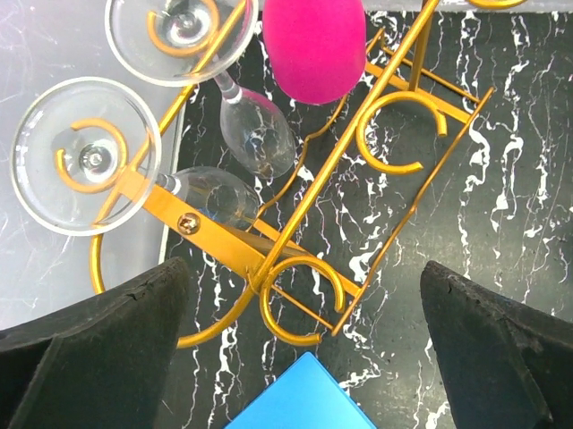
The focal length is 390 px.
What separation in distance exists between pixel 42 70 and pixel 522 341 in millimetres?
417

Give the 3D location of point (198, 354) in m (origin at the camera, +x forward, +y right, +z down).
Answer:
(0.497, -0.111, 0.178)

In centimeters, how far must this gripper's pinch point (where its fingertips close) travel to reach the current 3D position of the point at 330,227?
34.1

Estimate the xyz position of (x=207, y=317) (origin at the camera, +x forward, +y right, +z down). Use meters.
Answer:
(0.501, -0.101, 0.133)

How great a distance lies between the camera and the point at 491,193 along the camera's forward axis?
0.454 meters

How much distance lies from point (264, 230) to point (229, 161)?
0.362 feet

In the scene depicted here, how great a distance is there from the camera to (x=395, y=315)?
0.456 metres

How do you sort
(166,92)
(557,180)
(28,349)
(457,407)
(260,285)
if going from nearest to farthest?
(28,349) < (457,407) < (260,285) < (557,180) < (166,92)

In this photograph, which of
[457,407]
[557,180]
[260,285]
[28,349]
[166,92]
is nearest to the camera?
[28,349]

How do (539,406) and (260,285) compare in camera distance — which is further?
(260,285)

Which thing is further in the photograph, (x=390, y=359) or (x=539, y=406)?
(x=390, y=359)

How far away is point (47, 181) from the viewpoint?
17.3 cm

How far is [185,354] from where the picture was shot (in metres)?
0.499

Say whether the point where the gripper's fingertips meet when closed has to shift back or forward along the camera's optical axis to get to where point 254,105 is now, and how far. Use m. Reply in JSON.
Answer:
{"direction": "forward", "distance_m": 0.125}

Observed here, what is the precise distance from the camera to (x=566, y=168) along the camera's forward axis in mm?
442

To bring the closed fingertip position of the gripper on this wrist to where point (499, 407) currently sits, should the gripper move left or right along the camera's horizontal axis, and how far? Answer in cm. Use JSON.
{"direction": "right", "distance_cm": 4.2}

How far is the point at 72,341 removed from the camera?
0.253 feet

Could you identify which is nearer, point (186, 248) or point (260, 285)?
point (260, 285)

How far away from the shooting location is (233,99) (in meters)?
0.251

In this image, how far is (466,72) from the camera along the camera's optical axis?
482 mm

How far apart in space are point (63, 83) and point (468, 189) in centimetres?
43.2

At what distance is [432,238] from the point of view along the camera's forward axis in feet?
1.510

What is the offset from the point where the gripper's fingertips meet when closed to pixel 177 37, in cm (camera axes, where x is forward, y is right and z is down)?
(2.3, -5.4, -9.7)

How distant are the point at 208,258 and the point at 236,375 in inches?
5.98

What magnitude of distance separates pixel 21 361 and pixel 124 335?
0.034 metres

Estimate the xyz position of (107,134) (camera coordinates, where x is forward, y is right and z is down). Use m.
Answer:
(0.174, -0.078, -0.035)
